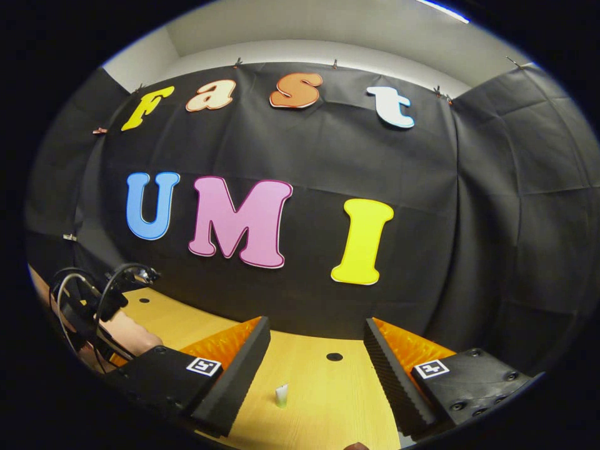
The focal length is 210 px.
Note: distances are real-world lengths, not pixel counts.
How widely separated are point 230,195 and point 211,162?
0.17 metres

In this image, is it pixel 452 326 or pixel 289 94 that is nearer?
pixel 452 326

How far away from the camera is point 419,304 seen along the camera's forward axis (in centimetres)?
60.3

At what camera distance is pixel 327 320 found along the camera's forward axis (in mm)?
637

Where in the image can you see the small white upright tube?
(282, 395)

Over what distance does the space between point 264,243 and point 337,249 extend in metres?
0.23

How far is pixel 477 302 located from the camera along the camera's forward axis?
1.440 feet

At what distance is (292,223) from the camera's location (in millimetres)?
622

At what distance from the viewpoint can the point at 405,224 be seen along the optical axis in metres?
0.61

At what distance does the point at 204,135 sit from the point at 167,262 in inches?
22.81

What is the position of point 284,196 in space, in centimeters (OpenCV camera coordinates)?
(-5.1, -10.1, 61.9)

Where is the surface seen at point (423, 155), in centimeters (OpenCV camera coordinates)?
(45.6, -30.2, 60.6)

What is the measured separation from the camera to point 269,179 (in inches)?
24.69

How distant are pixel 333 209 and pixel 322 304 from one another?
1.186 ft

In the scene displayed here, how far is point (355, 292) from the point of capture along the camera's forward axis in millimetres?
618

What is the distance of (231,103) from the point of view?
65.1 centimetres
